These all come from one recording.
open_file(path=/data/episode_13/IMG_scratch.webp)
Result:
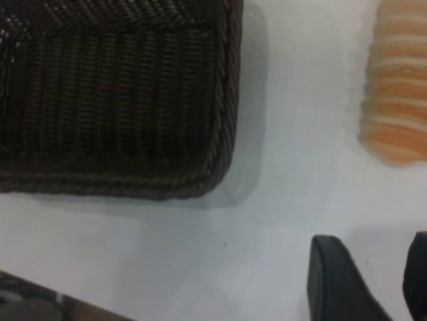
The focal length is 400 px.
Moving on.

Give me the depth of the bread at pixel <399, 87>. 0.298 meters
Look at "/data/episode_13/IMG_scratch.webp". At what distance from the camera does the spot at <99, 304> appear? 0.375 meters
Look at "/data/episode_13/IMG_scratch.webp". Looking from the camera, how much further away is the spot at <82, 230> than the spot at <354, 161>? 0.058 meters
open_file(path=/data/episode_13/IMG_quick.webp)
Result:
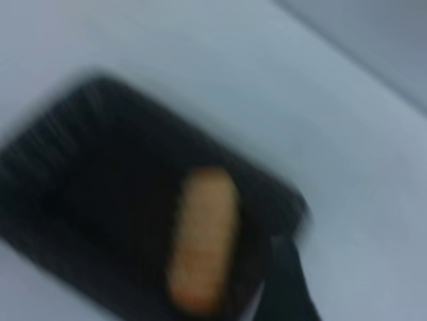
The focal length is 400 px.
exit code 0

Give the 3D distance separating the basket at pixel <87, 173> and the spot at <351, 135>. 0.338 meters
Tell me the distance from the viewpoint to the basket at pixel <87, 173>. 0.471 meters
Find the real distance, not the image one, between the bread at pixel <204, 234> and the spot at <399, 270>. 0.250 meters
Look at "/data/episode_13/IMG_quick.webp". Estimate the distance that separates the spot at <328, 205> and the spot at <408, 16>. 0.255 meters
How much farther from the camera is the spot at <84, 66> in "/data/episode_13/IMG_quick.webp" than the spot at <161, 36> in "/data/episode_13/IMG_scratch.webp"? 0.132 meters
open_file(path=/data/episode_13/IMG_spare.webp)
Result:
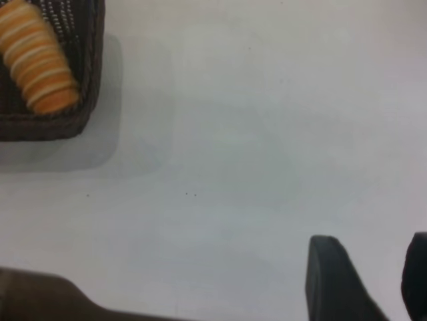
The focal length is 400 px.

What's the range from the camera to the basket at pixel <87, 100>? 0.380 meters
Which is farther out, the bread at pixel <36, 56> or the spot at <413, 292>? The bread at pixel <36, 56>
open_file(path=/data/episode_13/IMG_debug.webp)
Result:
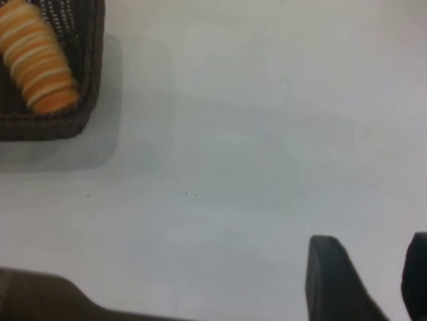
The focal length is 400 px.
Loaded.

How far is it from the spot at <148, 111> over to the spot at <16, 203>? 0.176 meters
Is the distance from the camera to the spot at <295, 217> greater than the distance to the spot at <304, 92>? No
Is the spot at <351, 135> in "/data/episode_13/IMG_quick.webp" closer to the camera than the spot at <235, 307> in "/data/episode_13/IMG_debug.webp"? No
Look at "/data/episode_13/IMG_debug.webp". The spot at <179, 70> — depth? 0.517 meters
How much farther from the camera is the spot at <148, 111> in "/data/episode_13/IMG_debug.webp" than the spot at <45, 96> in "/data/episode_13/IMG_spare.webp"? 0.072 meters
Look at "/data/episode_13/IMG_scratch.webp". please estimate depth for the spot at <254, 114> 0.369 meters
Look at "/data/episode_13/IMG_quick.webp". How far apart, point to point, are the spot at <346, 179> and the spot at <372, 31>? 0.205 meters
